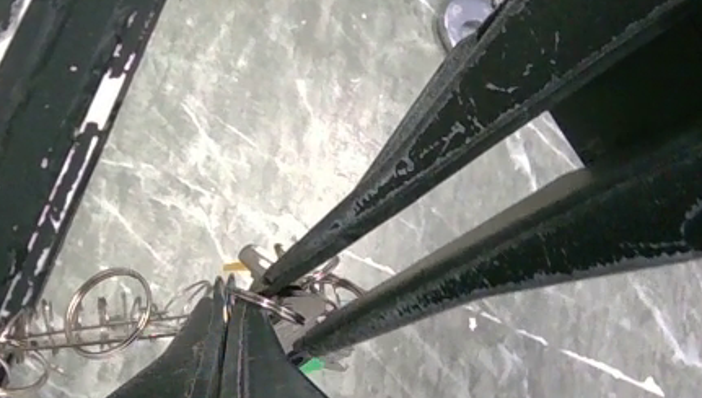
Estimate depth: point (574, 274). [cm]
11.9 centimeters
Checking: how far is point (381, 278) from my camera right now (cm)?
43.6 centimeters
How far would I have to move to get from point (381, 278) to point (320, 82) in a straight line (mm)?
125 millimeters
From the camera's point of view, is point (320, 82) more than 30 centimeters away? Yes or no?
yes
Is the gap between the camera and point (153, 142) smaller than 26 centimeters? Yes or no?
no
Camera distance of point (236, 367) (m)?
0.101 meters
